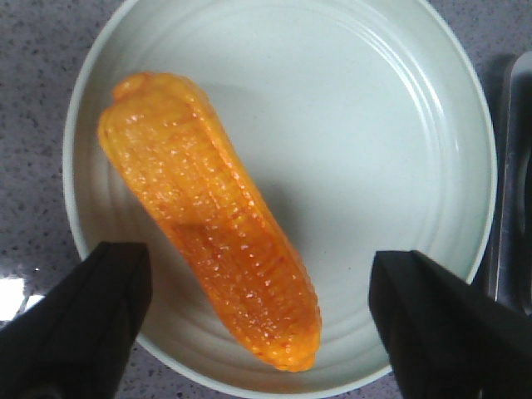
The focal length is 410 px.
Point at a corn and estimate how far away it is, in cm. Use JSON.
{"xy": [161, 133], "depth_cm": 13.9}
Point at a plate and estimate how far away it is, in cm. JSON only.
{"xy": [350, 103], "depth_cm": 21.1}
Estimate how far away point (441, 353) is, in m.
0.073
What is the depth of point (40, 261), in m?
0.167
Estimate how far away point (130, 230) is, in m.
0.169
